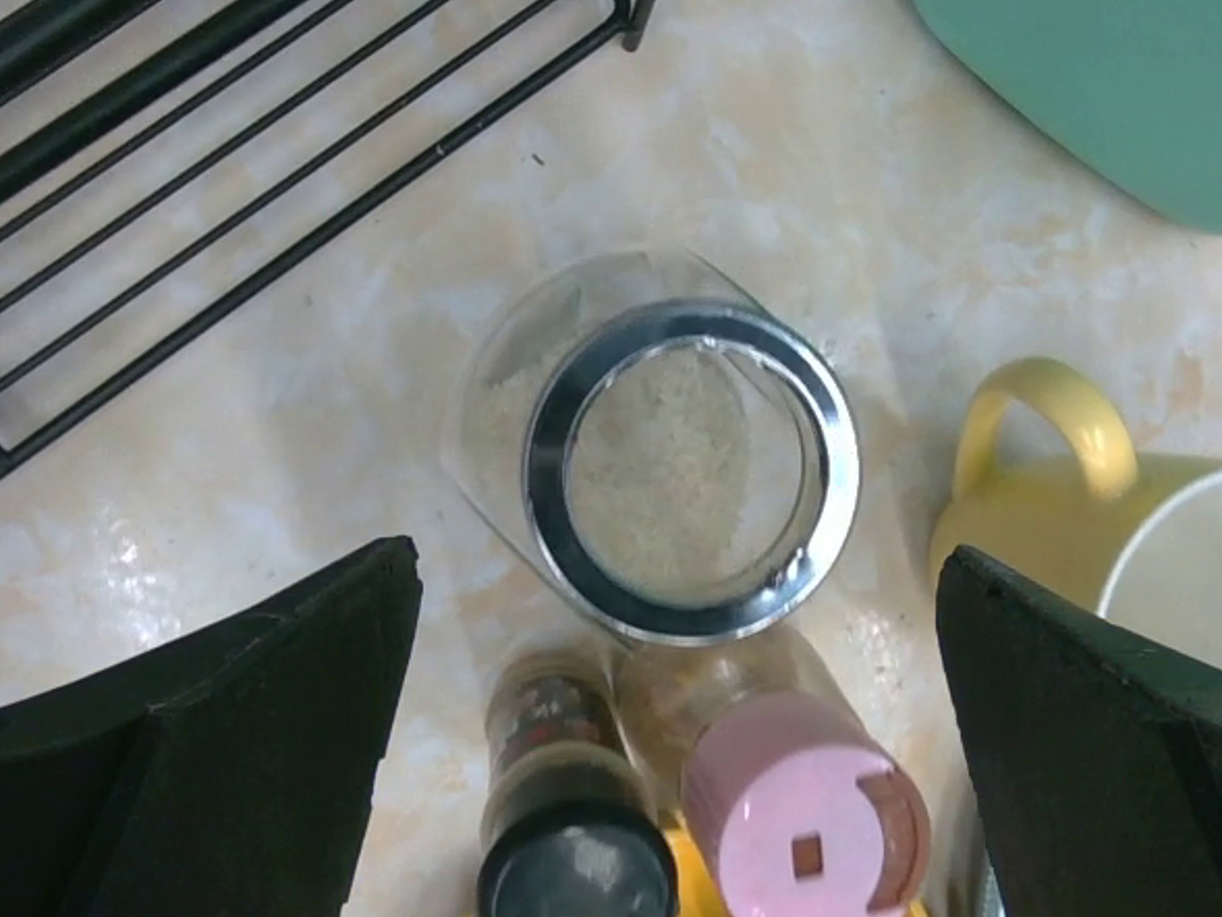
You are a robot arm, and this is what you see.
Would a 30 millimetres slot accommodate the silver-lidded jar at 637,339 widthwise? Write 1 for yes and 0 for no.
0
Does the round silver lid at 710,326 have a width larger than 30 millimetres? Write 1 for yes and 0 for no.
1
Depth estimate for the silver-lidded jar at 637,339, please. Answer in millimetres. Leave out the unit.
172
